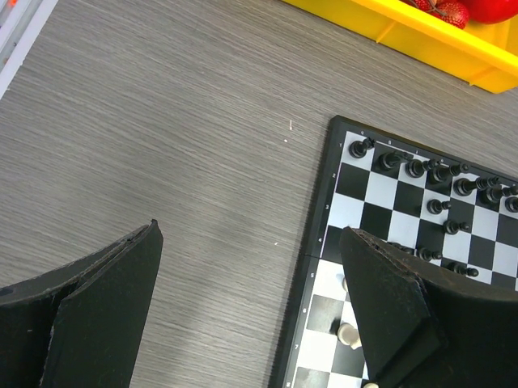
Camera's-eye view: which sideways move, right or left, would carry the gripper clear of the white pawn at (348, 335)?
left

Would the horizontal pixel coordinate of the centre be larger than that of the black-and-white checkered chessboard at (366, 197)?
no

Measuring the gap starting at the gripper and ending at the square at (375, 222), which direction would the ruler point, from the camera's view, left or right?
right

